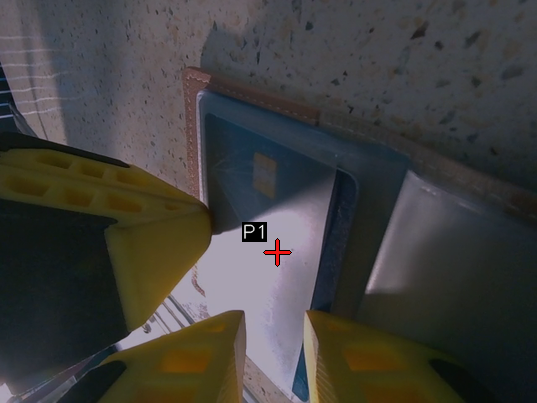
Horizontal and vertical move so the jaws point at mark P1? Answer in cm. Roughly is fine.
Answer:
0 cm to the right and 2 cm up
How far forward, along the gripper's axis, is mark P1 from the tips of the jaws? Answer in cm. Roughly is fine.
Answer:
1 cm
